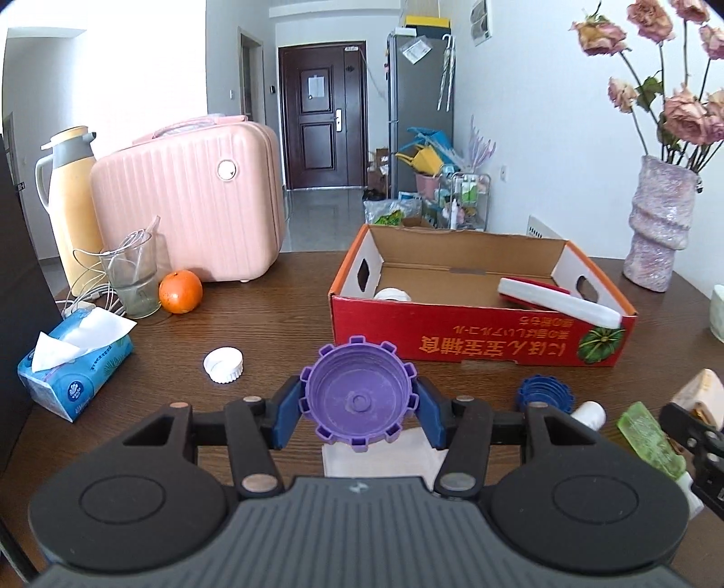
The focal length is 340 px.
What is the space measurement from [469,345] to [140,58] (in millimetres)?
3174

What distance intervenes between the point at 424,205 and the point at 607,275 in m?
2.131

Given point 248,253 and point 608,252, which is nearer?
point 248,253

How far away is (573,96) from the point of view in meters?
0.885

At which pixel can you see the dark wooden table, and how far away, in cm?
(281, 326), 39.6 cm

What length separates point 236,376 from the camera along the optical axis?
316 mm

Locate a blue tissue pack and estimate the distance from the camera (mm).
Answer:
(73, 367), 251 mm

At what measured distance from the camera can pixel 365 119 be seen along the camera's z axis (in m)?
4.097

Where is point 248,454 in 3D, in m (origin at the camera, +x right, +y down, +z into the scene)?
(-0.026, 0.036, 0.070)

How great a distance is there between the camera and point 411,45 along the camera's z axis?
2.223 metres

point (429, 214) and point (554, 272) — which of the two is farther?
point (429, 214)

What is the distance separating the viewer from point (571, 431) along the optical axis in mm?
76

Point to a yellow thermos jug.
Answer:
(73,204)

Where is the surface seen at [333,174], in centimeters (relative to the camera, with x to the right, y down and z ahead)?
(-37.4, -177.7, 449.4)

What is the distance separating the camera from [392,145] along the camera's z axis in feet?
8.944

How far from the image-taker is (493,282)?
48.2 cm

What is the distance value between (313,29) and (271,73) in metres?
0.873

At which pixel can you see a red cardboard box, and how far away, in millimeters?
(453, 330), 308 millimeters

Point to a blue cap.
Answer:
(545, 394)

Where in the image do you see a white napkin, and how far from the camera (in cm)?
[385,457], 19.8 cm

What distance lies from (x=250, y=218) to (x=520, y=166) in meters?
1.487

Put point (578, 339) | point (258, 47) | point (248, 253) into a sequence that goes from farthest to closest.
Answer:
point (258, 47)
point (248, 253)
point (578, 339)

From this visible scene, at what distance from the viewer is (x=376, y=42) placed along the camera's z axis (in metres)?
3.488
